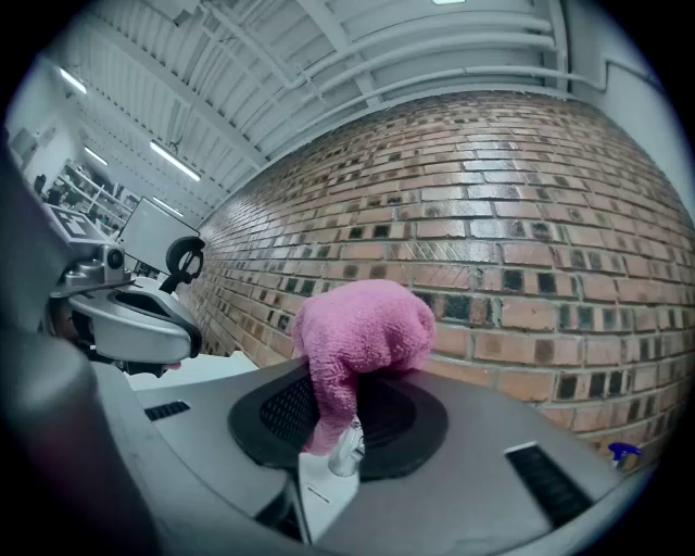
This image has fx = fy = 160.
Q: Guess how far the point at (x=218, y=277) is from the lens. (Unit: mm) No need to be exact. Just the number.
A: 917
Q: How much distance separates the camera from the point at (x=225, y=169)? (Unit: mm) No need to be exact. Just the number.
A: 2105
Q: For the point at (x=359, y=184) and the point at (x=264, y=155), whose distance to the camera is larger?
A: point at (x=264, y=155)
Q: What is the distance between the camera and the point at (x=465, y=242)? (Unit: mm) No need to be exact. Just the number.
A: 304
